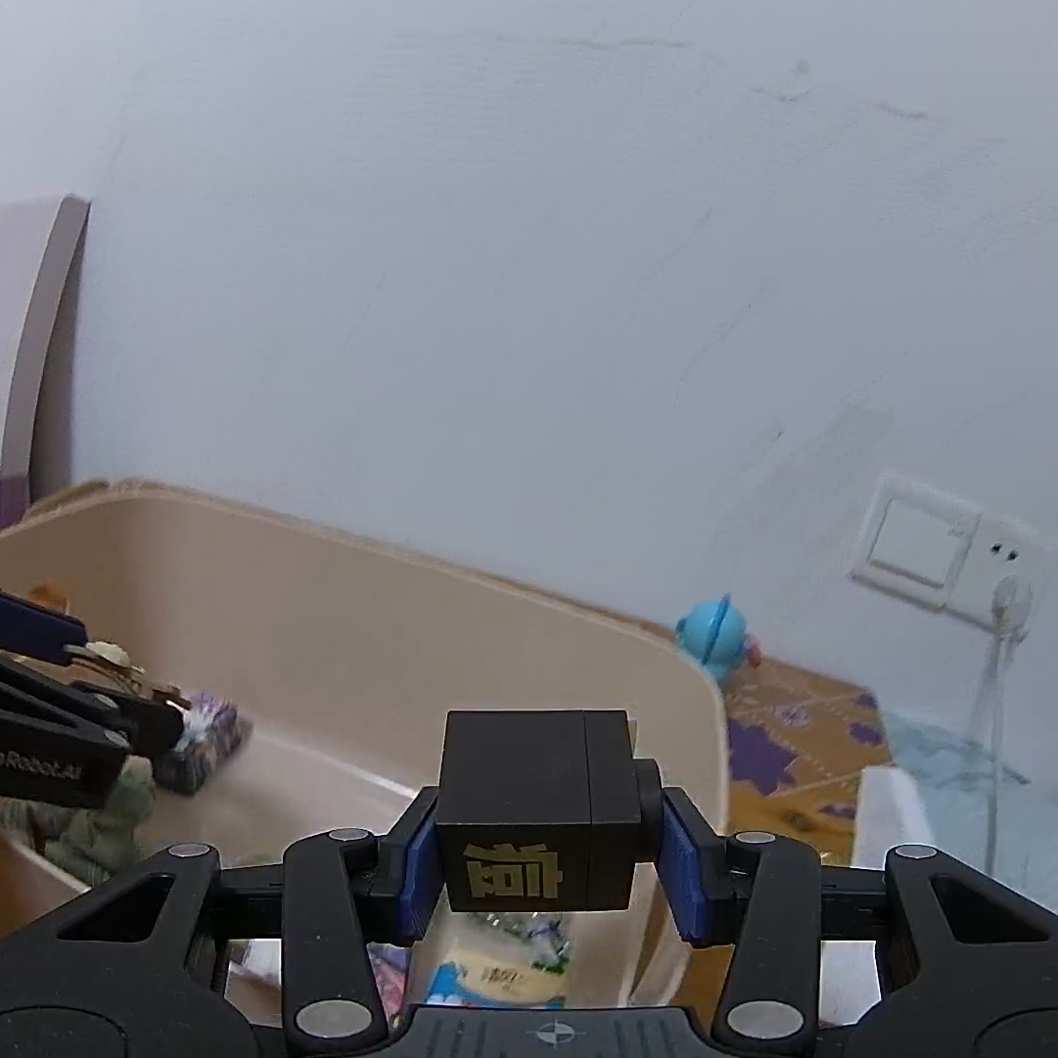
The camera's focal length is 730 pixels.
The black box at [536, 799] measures 3.4 cm across.
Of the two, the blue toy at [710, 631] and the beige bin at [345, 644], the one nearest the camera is the beige bin.
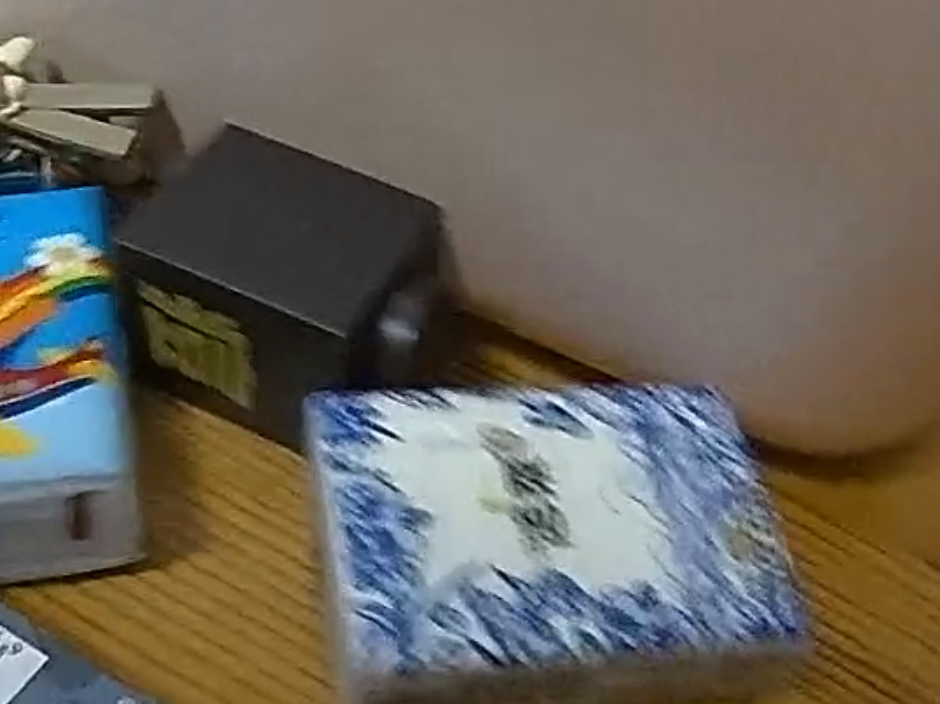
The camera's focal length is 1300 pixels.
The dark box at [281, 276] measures 4.9 cm across.
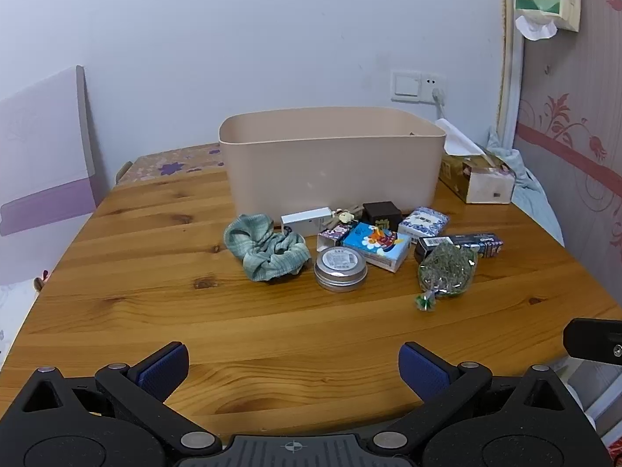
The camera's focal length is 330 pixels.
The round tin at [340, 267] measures 5.2 cm across.
